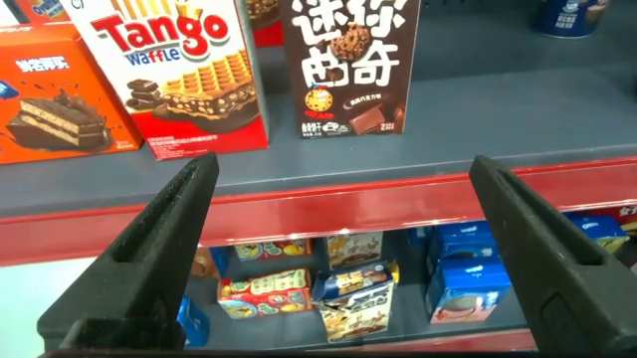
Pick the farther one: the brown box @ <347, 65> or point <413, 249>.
I think point <413, 249>.
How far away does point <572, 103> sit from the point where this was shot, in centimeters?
About 29.2 cm.
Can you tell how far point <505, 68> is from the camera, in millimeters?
Close to 341 mm.
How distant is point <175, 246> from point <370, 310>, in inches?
They're about 18.3 in apart.
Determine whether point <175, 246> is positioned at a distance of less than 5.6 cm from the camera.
no
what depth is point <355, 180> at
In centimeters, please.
The camera is 25.2 cm from point <355, 180>.
